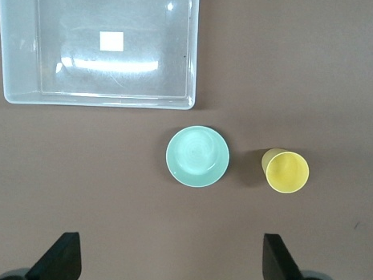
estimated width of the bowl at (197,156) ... 5.0 inches
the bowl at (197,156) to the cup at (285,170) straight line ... 6.9 inches
